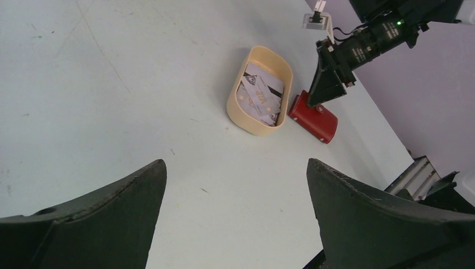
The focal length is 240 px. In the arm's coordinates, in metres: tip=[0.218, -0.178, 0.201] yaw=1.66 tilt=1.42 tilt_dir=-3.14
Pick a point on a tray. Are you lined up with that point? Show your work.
Tray: at (235, 115)
Spot straight below the gripper: (165, 219)
Gap right in the image ≈ 0.085 m
Gap up in the image ≈ 0.168 m
Image right, in the arm's axes = (cos(yaw), sin(yaw)) = (cos(1.66), sin(1.66)) = (-0.089, 0.996)
Image up, in the arm's axes = (-sin(yaw), cos(yaw)) = (-0.996, -0.089)
Move = gap right · image right + gap up · image up = 0.085 · (-0.089, 0.996) + 0.168 · (-0.996, -0.089) = (-0.175, 0.070) m
New position = tip + move = (0.218, -0.178) + (-0.175, 0.070) = (0.043, -0.108) m
Distance to move = √((-0.175)² + 0.070²) = 0.188 m
Lined up (within 0.02 m)? 0.188 ≥ 0.02, so no
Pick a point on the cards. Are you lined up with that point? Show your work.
Cards: at (259, 92)
Spot straight below the gripper: (165, 219)
Gap right in the image ≈ 0.133 m
Gap up in the image ≈ 0.229 m
Image right, in the arm's axes = (cos(yaw), sin(yaw)) = (cos(1.66), sin(1.66)) = (-0.089, 0.996)
Image up, in the arm's axes = (-sin(yaw), cos(yaw)) = (-0.996, -0.089)
Move = gap right · image right + gap up · image up = 0.133 · (-0.089, 0.996) + 0.229 · (-0.996, -0.089) = (-0.240, 0.112) m
New position = tip + move = (0.218, -0.178) + (-0.240, 0.112) = (-0.022, -0.066) m
Distance to move = √((-0.240)² + 0.112²) = 0.265 m
Lined up (within 0.02 m)? 0.265 ≥ 0.02, so no
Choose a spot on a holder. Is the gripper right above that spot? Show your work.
Holder: at (316, 120)
Spot straight below the gripper: (165, 219)
Gap right in the image ≈ 0.274 m
Gap up in the image ≈ 0.214 m
Image right, in the arm's axes = (cos(yaw), sin(yaw)) = (cos(1.66), sin(1.66)) = (-0.089, 0.996)
Image up, in the arm's axes = (-sin(yaw), cos(yaw)) = (-0.996, -0.089)
Move = gap right · image right + gap up · image up = 0.274 · (-0.089, 0.996) + 0.214 · (-0.996, -0.089) = (-0.238, 0.254) m
New position = tip + move = (0.218, -0.178) + (-0.238, 0.254) = (-0.020, 0.076) m
Distance to move = √((-0.238)² + 0.254²) = 0.348 m
Lined up (within 0.02 m)? 0.348 ≥ 0.02, so no
